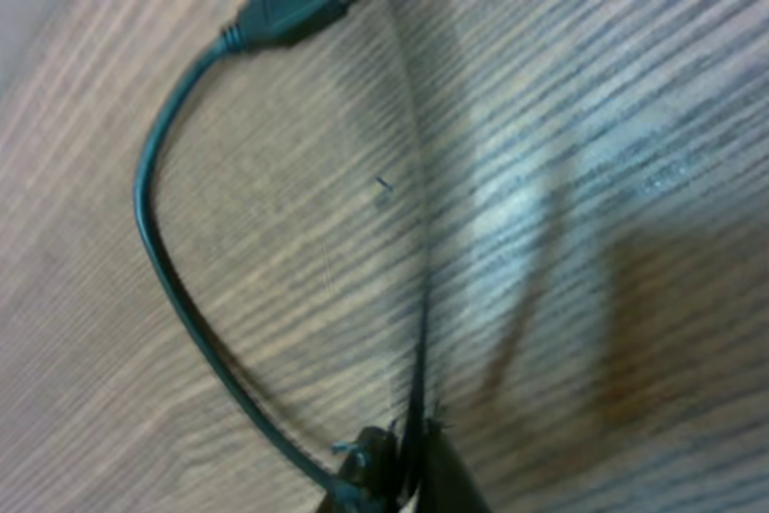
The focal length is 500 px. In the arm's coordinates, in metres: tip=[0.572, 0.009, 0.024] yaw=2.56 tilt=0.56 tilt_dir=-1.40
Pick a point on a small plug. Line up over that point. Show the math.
Small plug: pixel (275, 23)
Going straight down, the gripper lands at: (462, 411)
Error right in the image ~ -0.057 m
Error up in the image ~ 0.105 m
Image right, in the arm's axes = (cos(yaw), sin(yaw)) = (cos(2.56), sin(2.56)) = (-0.836, 0.549)
Image up, in the arm's axes = (-sin(yaw), cos(yaw)) = (-0.549, -0.836)
Move = error right * image right + error up * image up = -0.057 * (-0.836, 0.549) + 0.105 * (-0.549, -0.836) = (-0.010, -0.119) m
Target = tip + move = (0.572, 0.009) + (-0.010, -0.119) = (0.562, -0.110) m
Length of the move = sqrt((-0.010)**2 + (-0.119)**2) = 0.119 m
Already lined up (within 0.02 m)? 0.119 >= 0.02, so no
